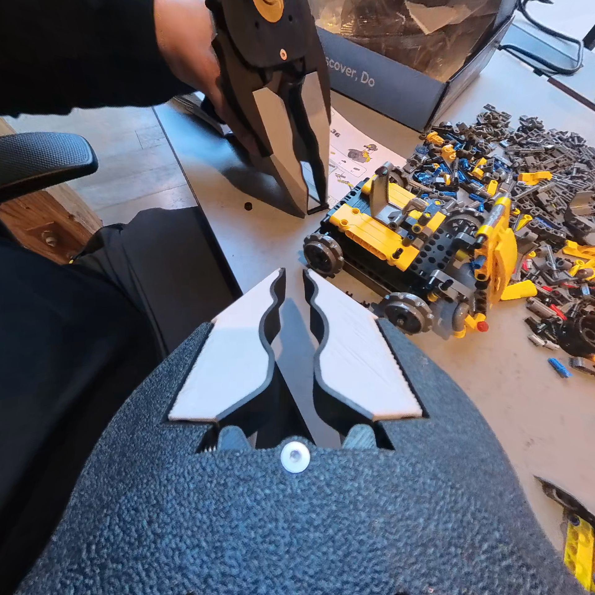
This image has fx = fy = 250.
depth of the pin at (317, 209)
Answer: approximately 10.0 inches
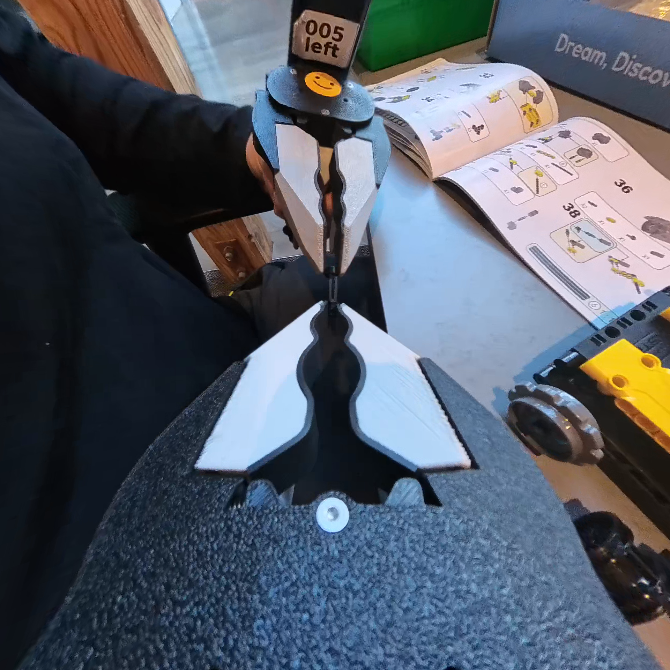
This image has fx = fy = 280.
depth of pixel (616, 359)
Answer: approximately 4.7 inches
